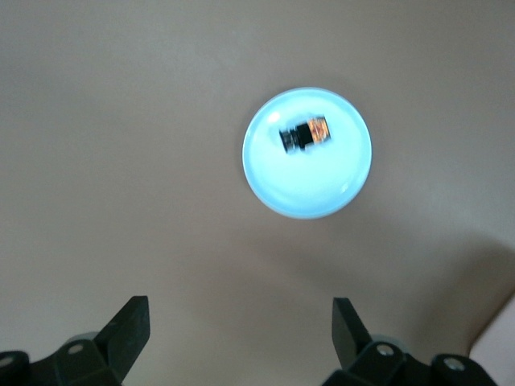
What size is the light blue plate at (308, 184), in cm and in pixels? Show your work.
True size ≈ 19.0 cm
Opposite edges: (306, 88), (306, 218)
Apparent size = 218 - 88 = 130 px
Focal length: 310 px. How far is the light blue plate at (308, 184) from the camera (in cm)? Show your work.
Depth = focal length × true size / apparent size = 310 × 19.0 / 130 = 45.3 cm
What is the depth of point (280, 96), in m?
0.442
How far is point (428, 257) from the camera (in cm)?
49.2
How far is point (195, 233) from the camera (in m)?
0.504
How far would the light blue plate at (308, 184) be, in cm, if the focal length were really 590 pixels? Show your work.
Depth = focal length × true size / apparent size = 590 × 19.0 / 130 = 86.2 cm
